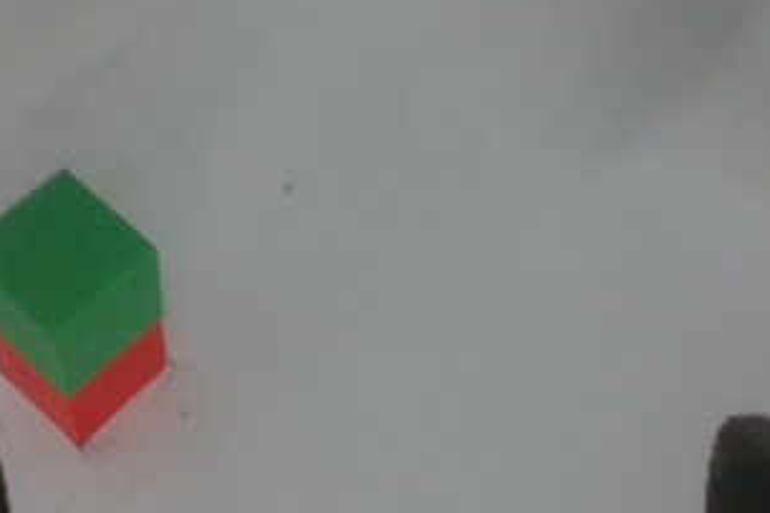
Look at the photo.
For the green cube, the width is 0.069 m.
